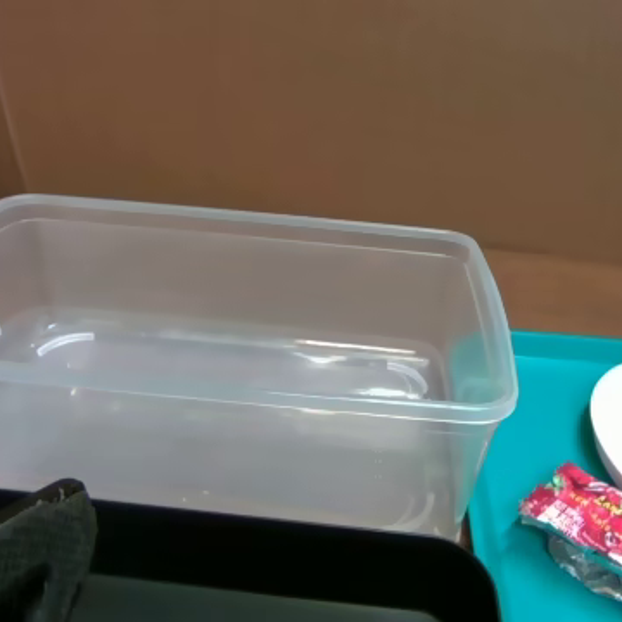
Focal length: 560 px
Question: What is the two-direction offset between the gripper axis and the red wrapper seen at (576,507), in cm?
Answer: right by 11.0 cm / down by 14.5 cm

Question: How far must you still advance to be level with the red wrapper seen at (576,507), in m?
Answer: 0.145 m

